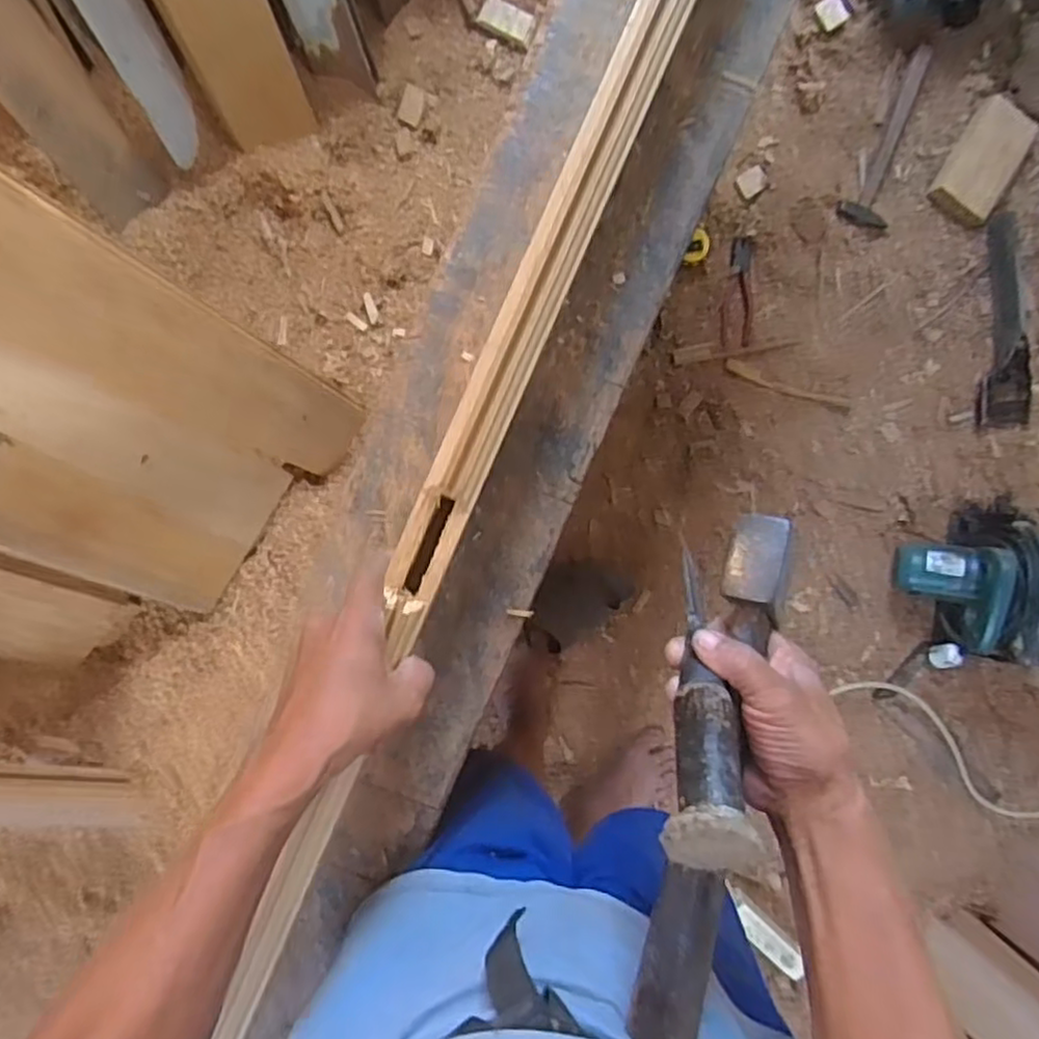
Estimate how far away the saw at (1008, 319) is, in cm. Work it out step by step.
Edges: (1004, 209), (1003, 428)
True size across the view ~ 36.2 cm
Size in the image = sqrt((1004 - 1003)**2 + (428 - 209)**2) = 219 px
Focal length ~ 710 px
Depth = focal length * true size / size in the image = 710 * 36.2 / 219 = 117.4 cm
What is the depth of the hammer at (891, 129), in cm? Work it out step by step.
Edges: (921, 44), (872, 230)
True size across the view ~ 31.1 cm
Size in the image = sqrt((921 - 872)**2 + (230 - 44)**2) = 192 px
Depth = focal length * true size / size in the image = 710 * 31.1 / 192 = 115.0 cm
